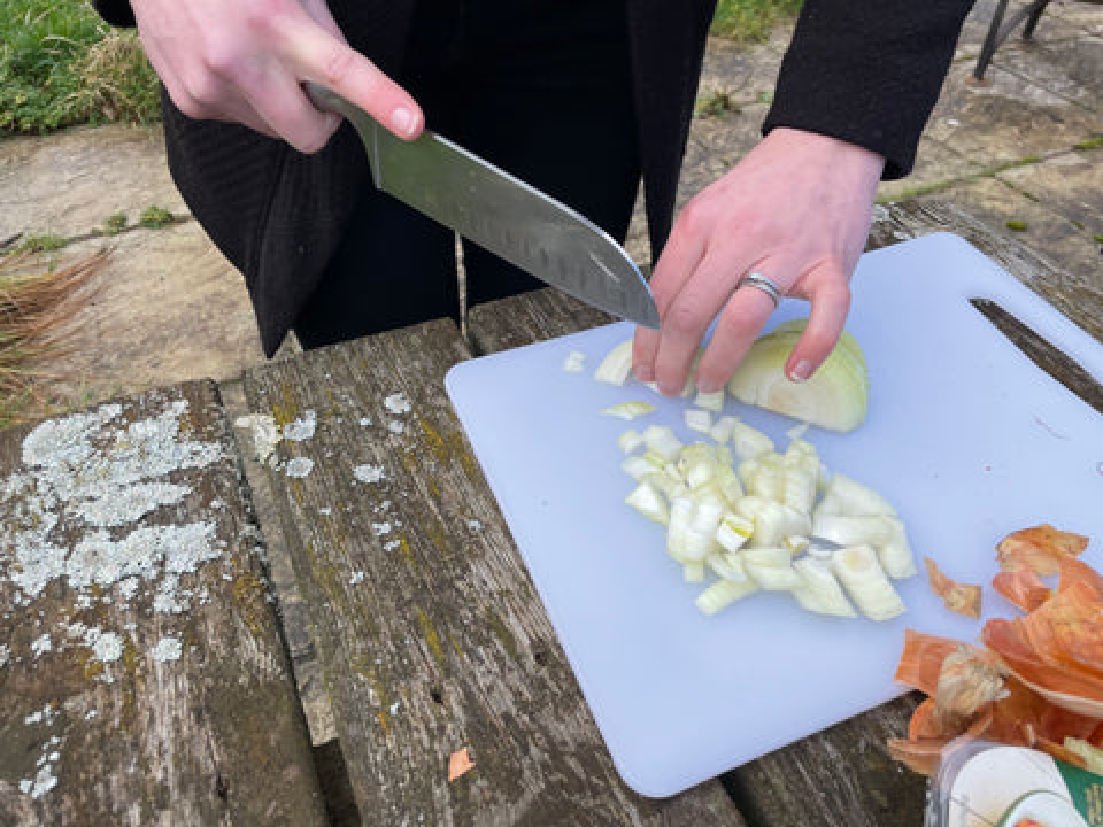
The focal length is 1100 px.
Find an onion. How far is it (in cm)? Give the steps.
Location: (812, 393)
Edge pixels: (741, 366), (867, 396)
Span in the image = √((867 - 741)² + (396 - 366)²) = 130 px
True span ≈ 6.4 cm
Distance from the camera = focal length · true span / span in the image = 1100 · 6.4 / 130 = 54.2 cm
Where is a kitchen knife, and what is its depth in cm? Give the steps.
Location: (499, 212)
Edge pixels: (306, 93), (656, 308)
Span in the image = √((656 - 306)² + (308 - 93)²) = 411 px
True span ≈ 18.5 cm
Distance from the camera = focal length · true span / span in the image = 1100 · 18.5 / 411 = 49.5 cm
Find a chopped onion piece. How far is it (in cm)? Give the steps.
Location: (851, 499)
Edge pixels: (823, 495), (895, 508)
Span in the image = √((895 - 823)² + (508 - 495)²) = 73 px
True span ≈ 3.3 cm
Distance from the camera = focal length · true span / span in the image = 1100 · 3.3 / 73 = 49.7 cm
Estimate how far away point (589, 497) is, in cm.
50.9
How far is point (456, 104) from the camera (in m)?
0.603
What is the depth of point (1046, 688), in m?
0.398
